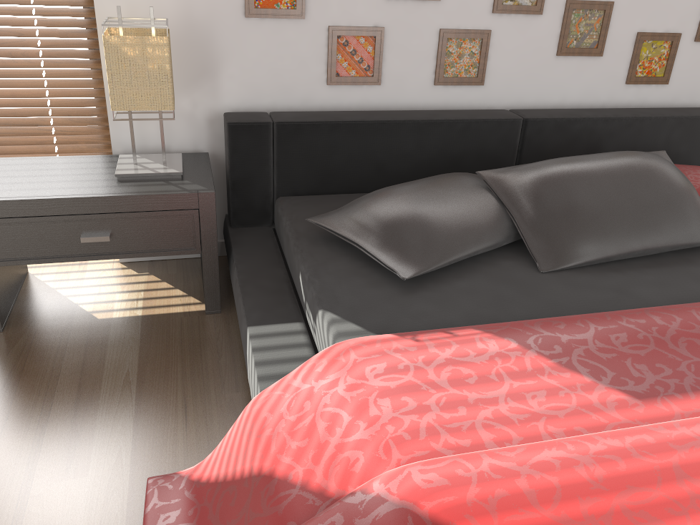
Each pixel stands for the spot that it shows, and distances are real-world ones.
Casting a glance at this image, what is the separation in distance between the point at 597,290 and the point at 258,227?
3.79ft

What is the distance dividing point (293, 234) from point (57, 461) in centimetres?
87

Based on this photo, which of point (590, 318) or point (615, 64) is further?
point (615, 64)

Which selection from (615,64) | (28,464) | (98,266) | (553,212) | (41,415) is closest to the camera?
(28,464)

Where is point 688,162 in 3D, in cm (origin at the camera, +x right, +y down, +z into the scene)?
(139, -41, 259)

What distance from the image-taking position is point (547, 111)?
2405mm

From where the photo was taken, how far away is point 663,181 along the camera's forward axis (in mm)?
1942

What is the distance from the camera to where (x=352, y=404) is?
1210 millimetres

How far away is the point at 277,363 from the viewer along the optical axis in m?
1.54

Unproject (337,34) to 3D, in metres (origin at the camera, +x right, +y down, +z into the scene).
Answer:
(-0.04, -0.79, 2.20)

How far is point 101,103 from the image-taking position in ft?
7.82

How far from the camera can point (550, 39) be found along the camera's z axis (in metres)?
2.41

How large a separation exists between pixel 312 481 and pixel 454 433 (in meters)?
0.26

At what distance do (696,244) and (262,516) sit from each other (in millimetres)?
1521

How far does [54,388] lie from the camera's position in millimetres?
1708

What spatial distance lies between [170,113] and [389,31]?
82 centimetres

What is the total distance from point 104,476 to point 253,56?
55.8 inches

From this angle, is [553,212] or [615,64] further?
[615,64]

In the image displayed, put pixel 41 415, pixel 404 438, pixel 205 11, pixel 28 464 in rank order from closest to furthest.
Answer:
pixel 404 438, pixel 28 464, pixel 41 415, pixel 205 11

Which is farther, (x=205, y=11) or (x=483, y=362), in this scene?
(x=205, y=11)

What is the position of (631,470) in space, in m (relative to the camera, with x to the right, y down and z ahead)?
(0.46, 0.34, 1.03)

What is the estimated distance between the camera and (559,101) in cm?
253

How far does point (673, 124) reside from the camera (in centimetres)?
249
